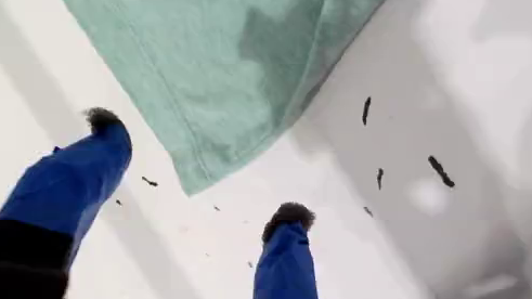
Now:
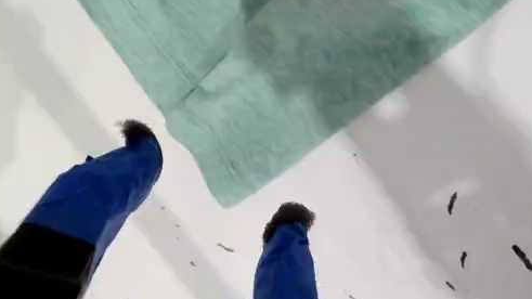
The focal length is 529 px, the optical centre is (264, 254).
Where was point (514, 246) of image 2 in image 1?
[430, 157]
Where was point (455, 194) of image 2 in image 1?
[369, 99]
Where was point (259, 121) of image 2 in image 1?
[172, 25]
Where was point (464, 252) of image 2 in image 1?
[380, 170]
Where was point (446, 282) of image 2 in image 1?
[364, 207]
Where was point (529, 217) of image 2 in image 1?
[443, 121]
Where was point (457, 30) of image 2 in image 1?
out of view
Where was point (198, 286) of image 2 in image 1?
[125, 229]
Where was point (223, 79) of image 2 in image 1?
out of view
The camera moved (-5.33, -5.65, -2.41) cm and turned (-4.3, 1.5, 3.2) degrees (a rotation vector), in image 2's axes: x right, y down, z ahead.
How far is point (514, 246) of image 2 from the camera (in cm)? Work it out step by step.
Match in image 1: (430, 157)
Lens distortion: small
Corrected for the turn = (430, 157) rotated by (4.3, -1.5, -3.2) degrees = (411, 107)
Disparity in y = 107 - 246 = -139 px
Pixels from centre = 107 - 254 = -147 px
Depth = (focal length * move down - pixels from centre * move ahead) / disparity = (529 * (-5.65) - (-147) * (-2.41)) / (-139) = (-2988.85 - 354.27) / (-139) = -3343.12 / (-139) = 24.1 cm
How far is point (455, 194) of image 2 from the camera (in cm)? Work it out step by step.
Match in image 1: (369, 99)
Lens distortion: small
Corrected for the turn = (369, 99) rotated by (4.3, -1.5, -3.2) degrees = (347, 50)
Disparity in y = 50 - 194 = -144 px
Pixels from centre = 50 - 254 = -204 px
Depth = (focal length * move down - pixels from centre * move ahead) / disparity = (529 * (-5.65) - (-204) * (-2.41)) / (-144) = (-2988.85 - 491.64) / (-144) = -3480.49 / (-144) = 24.2 cm
